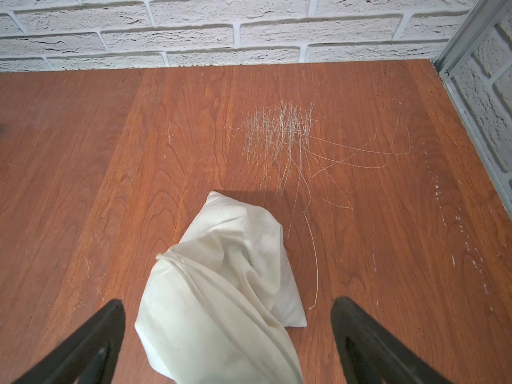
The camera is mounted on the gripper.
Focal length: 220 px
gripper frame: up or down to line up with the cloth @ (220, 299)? Down.
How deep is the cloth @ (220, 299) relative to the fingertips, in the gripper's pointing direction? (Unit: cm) 5.9 cm.
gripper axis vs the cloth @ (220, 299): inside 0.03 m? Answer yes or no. No.
